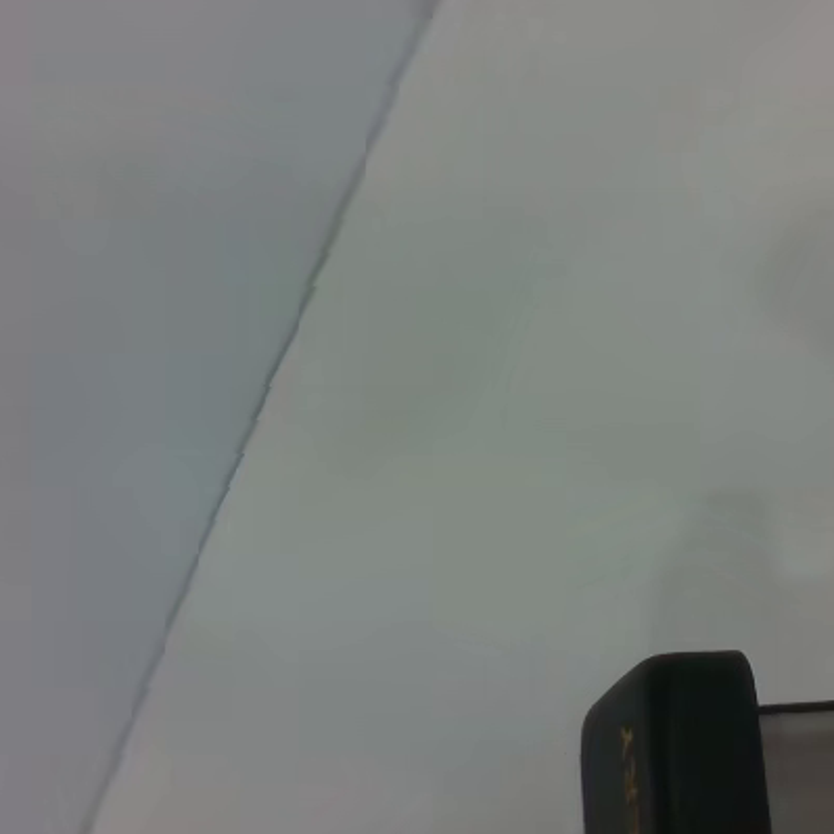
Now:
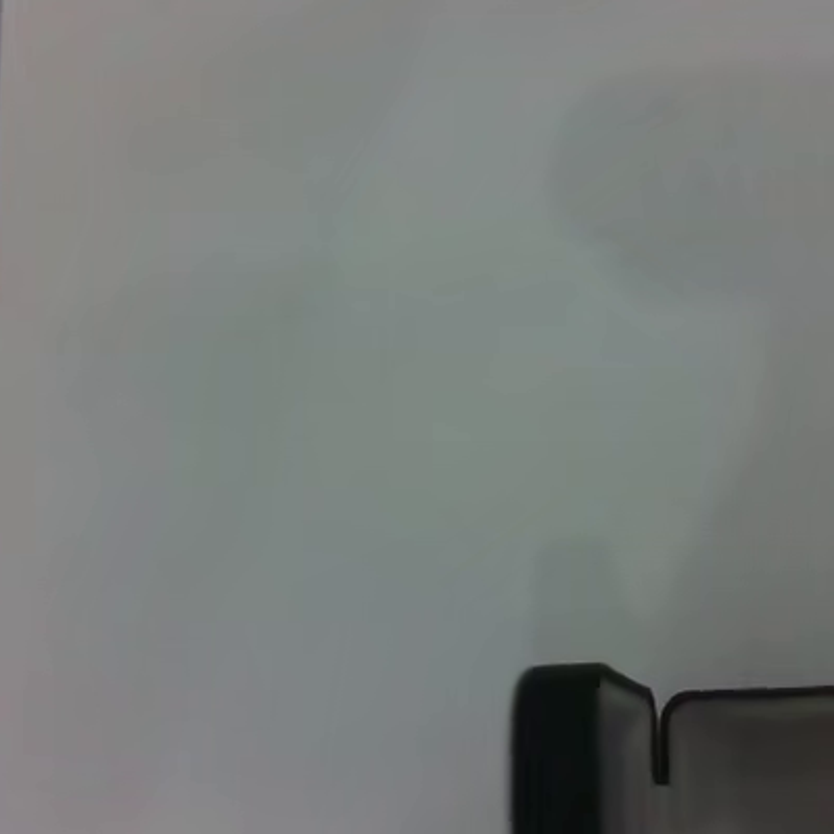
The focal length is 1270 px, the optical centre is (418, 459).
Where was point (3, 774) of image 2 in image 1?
[316, 372]
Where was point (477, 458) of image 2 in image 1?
[816, 249]
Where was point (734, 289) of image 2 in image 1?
out of view
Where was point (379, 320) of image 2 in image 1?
[770, 122]
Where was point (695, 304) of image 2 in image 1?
out of view
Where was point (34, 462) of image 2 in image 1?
[422, 151]
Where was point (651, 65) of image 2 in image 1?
out of view
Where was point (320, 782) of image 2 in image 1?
[587, 448]
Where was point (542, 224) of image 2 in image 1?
out of view
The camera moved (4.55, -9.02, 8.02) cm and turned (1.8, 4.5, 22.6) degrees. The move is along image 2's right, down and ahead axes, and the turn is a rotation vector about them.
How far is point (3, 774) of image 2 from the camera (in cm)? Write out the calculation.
Match in image 1: (316, 372)
Lens distortion: small
Without the rotation = (316, 372) rotated by (-1.8, -4.5, -22.6) degrees = (199, 476)
Disparity in y = 476 - 774 = -298 px
Pixels from centre = 476 - 459 = 17 px
Depth = (focal length * move down - pixels from centre * move ahead) / disparity = (1270 * (-9.02) - 17 * 8.02) / (-298) = (-11455.4 - 136.34) / (-298) = -11591.74 / (-298) = 38.9 cm
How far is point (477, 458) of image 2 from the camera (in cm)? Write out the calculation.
Match in image 1: (816, 249)
Lens distortion: small
Without the rotation = (816, 249) rotated by (-1.8, -4.5, -22.6) degrees = (609, 178)
Disparity in y = 178 - 458 = -280 px
Pixels from centre = 178 - 459 = -281 px
Depth = (focal length * move down - pixels from centre * move ahead) / disparity = (1270 * (-9.02) - (-281) * 8.02) / (-280) = (-11455.4 - (-2253.62)) / (-280) = -9201.78 / (-280) = 32.9 cm
